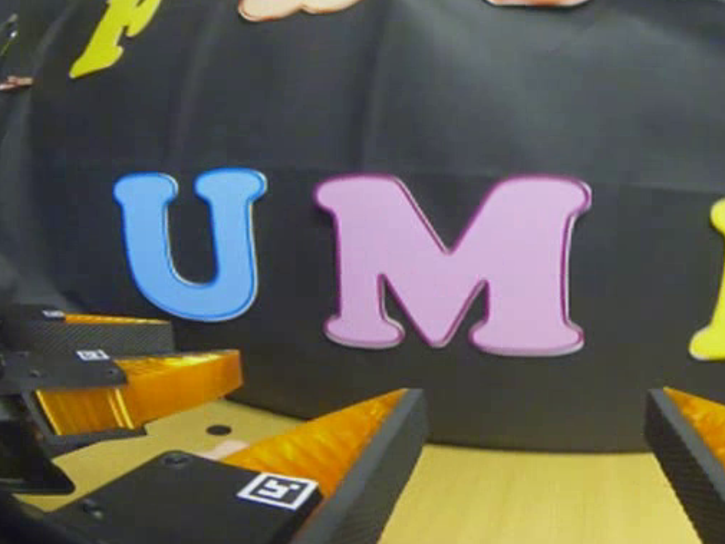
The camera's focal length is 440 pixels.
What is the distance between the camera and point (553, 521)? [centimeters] 49.5 cm.
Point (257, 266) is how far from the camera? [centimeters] 66.7 cm.
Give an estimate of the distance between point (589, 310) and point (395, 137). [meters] 0.349 m.
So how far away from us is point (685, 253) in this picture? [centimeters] 41.7 cm.
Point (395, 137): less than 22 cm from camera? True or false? False.
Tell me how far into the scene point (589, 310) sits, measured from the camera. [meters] 0.488 m.
